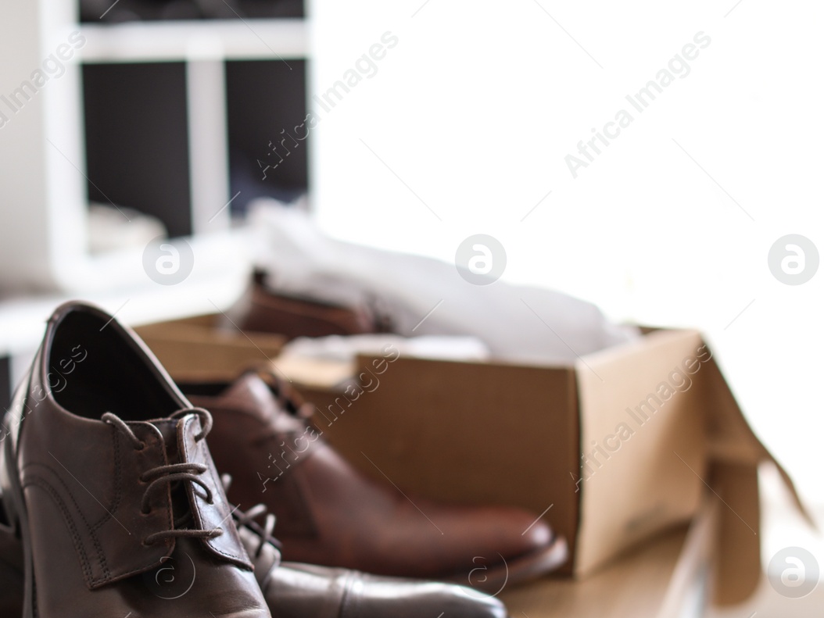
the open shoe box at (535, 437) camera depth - 84 cm
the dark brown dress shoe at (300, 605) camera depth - 67 cm
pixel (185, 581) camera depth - 62 cm
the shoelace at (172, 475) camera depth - 63 cm
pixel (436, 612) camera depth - 68 cm
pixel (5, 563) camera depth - 68 cm
